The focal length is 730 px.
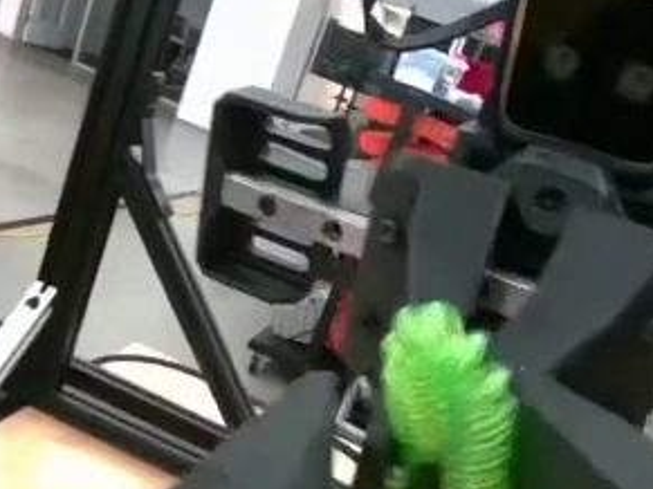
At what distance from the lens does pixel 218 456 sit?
7.5 cm

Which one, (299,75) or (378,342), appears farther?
(299,75)

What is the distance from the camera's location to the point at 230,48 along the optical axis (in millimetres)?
5475

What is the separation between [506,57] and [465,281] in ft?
0.213

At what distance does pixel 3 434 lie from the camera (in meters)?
0.561

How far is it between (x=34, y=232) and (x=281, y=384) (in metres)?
1.483

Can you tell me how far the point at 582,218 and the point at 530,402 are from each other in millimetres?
74

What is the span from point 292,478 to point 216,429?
1.921ft

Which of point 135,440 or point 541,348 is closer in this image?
point 541,348

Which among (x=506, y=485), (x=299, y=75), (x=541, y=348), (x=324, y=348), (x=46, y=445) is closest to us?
(x=506, y=485)

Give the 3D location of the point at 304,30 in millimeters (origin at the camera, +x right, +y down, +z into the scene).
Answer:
(-159, -1546, 5326)

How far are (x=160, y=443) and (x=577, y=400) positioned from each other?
0.552 metres

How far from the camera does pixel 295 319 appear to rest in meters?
2.988

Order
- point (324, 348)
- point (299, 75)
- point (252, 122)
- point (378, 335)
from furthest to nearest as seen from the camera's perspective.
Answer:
1. point (299, 75)
2. point (324, 348)
3. point (252, 122)
4. point (378, 335)

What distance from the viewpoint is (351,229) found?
194 mm

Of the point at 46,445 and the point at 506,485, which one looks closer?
the point at 506,485

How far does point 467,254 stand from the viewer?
6.00 inches

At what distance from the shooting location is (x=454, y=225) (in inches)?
6.21

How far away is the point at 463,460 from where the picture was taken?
99 millimetres

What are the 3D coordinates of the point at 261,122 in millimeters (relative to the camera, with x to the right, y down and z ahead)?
(-18, -33, 201)

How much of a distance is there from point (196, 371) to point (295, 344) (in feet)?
6.903

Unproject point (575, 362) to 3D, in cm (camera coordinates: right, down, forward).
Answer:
(4.6, 2.2, 13.2)

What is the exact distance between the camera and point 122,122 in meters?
0.557
